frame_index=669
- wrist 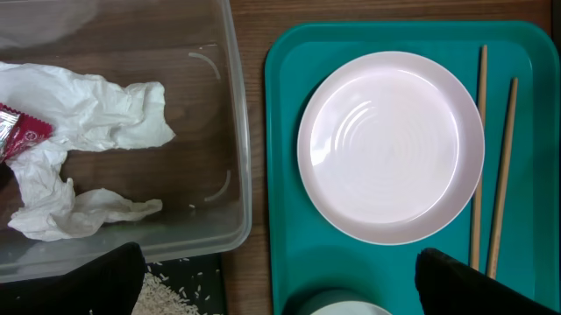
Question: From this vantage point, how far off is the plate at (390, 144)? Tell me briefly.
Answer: Maybe 11.5 in.

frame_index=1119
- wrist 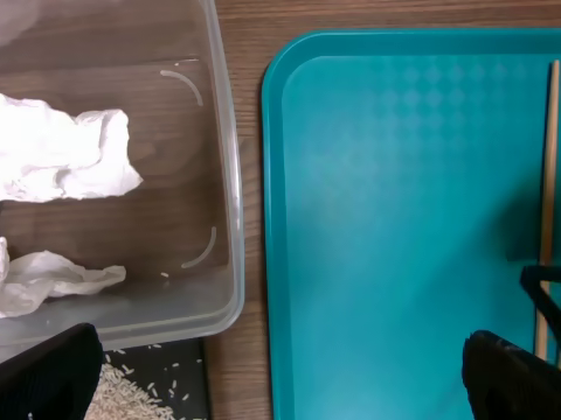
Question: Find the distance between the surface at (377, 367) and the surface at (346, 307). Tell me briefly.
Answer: About 2.1 in, straight-line.

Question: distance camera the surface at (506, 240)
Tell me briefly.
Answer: Close to 11.7 in.

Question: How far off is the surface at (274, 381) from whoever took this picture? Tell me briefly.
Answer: About 11.1 in from the camera.

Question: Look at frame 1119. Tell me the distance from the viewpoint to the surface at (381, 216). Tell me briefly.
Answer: 11.5 in, roughly.

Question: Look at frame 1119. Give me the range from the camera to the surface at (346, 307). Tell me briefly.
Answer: About 11.5 in from the camera.

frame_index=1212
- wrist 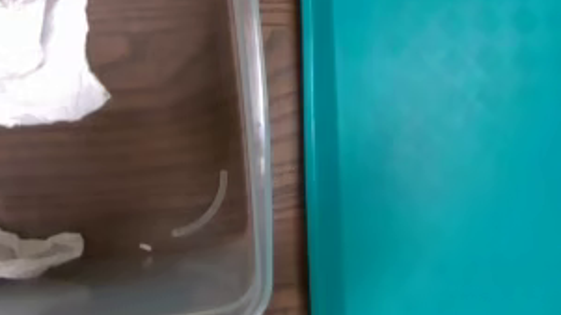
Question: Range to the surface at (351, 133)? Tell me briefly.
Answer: Around 11.2 in.

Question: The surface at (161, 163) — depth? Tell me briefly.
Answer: About 11.3 in from the camera.

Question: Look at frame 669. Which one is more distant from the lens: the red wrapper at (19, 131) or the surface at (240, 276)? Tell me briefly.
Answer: The surface at (240, 276) sits farther back.

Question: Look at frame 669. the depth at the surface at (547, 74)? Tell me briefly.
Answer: Depth: 11.5 in.

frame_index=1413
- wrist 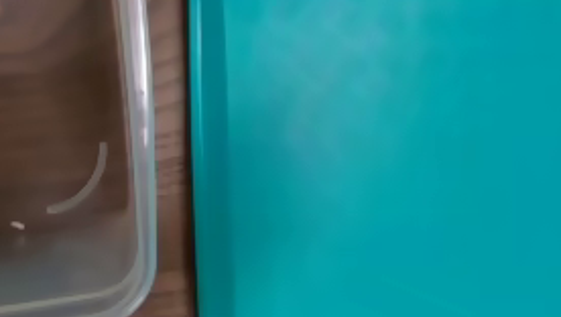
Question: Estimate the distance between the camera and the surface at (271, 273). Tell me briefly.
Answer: 11.7 in from the camera.

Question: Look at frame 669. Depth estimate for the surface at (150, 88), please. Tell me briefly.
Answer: 10.0 in.

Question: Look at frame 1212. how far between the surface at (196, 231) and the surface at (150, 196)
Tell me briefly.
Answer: About 1.1 in, straight-line.

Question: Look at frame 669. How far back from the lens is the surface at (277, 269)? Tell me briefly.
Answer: It's roughly 11.2 in from the lens.

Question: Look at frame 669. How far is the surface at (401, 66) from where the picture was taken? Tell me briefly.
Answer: Its depth is about 11.0 in.

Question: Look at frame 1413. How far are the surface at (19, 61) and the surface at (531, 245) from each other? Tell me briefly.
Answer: I get 9.5 in.

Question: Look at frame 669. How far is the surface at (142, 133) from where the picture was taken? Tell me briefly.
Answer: The camera is 10.3 in from the surface at (142, 133).

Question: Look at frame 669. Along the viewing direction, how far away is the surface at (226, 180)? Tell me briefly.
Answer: Looks like 11.1 in.

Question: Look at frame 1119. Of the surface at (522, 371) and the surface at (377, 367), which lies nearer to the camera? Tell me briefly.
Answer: It looks like the surface at (522, 371) is nearer.

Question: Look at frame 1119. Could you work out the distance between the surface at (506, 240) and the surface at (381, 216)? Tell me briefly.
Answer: The distance is about 4.1 in.

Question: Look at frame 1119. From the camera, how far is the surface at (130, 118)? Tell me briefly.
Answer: 11.0 in, roughly.

